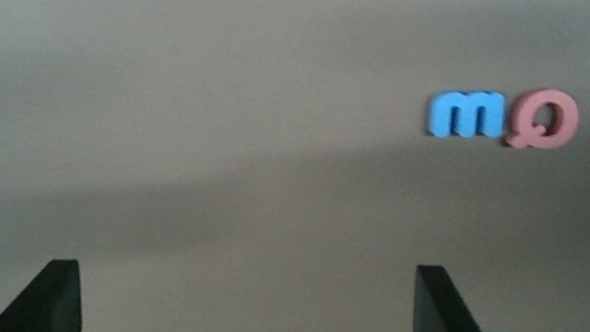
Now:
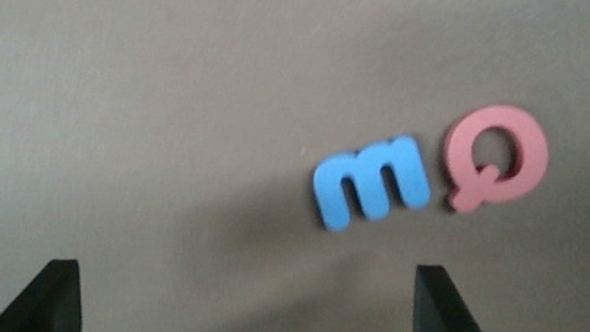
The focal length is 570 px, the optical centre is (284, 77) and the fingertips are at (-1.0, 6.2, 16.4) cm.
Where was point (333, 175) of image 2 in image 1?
[447, 103]
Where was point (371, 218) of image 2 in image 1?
[460, 136]
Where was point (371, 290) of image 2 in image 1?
[446, 180]
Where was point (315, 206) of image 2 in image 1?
[428, 119]
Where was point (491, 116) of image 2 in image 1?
[552, 95]
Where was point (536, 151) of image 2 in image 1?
[570, 124]
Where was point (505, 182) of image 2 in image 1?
[547, 137]
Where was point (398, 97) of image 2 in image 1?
[500, 67]
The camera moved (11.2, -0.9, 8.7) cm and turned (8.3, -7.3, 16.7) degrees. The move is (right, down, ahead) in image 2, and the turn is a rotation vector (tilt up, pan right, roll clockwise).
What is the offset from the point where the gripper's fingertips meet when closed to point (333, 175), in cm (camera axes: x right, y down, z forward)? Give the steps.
Match in image 1: (447, 103)
Lens distortion: small
With the camera's turn undone = (447, 103) rotated by (-8.3, 7.3, -16.7) degrees = (543, 127)
Parallax in x = 543 − 333 = 210 px
Pixels from centre = 543 − 284 = 259 px
Depth = (focal length × move right − pixels from centre × move ahead) ÷ parallax = (570 × 11.2 − 259 × 8.7) ÷ 210 = (6384 − 2253.3) ÷ 210 = 4130.7 ÷ 210 = 19.7 cm
Right of the camera = (x − centre x) × depth ÷ focal length = (333 − 284) × 19.7 ÷ 570 = 1.7 cm
Down from the camera = (y − centre y) × depth ÷ focal length = (175 − 77) × 19.7 ÷ 570 = 3.4 cm
From the fingertips = (right, down, depth) − fingertips = (1.7, 3.4, 19.7) − (-1.0, 6.2, 16.4) = (2.7, -2.8, 3.3) cm
Would the fingertips close on that exact spot? no
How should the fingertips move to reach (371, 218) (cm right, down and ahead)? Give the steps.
Match in image 1: (460, 136)
Lens distortion: small
With the camera's turn undone = (460, 136) rotated by (-8.3, 7.3, -16.7) degrees = (570, 157)
Parallax in x = 570 − 371 = 199 px
Pixels from centre = 570 − 284 = 286 px
Depth = (focal length × move right − pixels from centre × move ahead) ÷ parallax = (570 × 11.2 − 286 × 8.7) ÷ 199 = (6384 − 2488.2) ÷ 199 = 3895.8 ÷ 199 = 19.6 cm
Right of the camera = (x − centre x) × depth ÷ focal length = (371 − 284) × 19.6 ÷ 570 = 3.0 cm
Down from the camera = (y − centre y) × depth ÷ focal length = (218 − 77) × 19.6 ÷ 570 = 4.8 cm
From the fingertips = (right, down, depth) − fingertips = (3.0, 4.8, 19.6) − (-1.0, 6.2, 16.4) = (4.0, -1.4, 3.2) cm
Would the fingertips close on that exact spot? no
